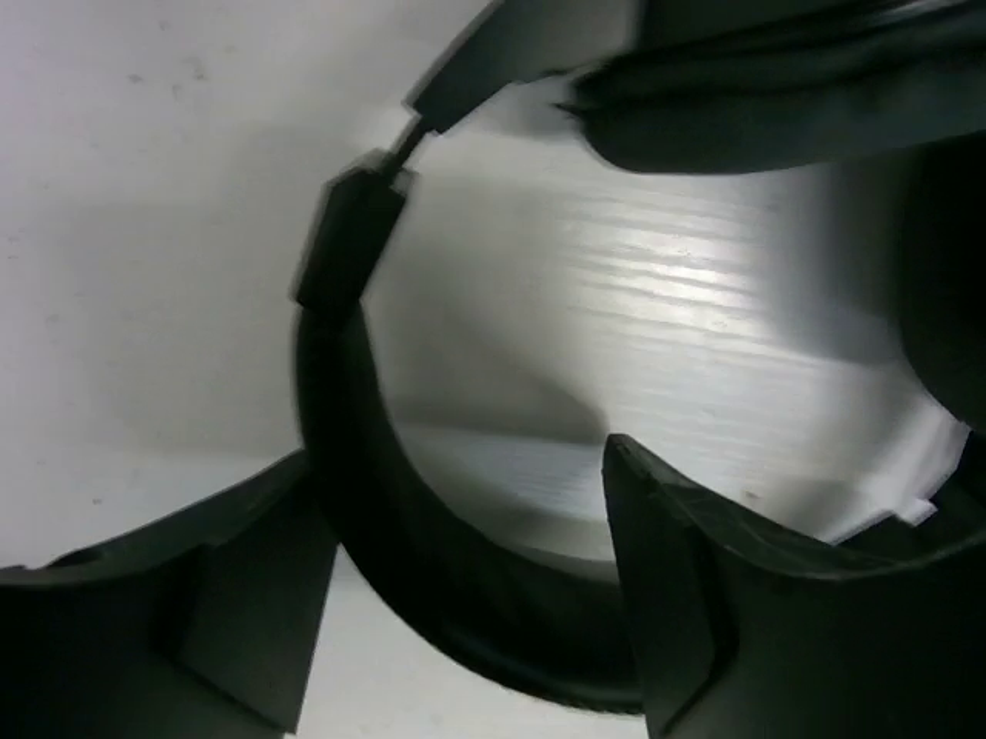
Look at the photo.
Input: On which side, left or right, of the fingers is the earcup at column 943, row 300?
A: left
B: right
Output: B
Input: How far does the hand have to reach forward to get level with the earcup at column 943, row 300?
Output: 14 millimeters
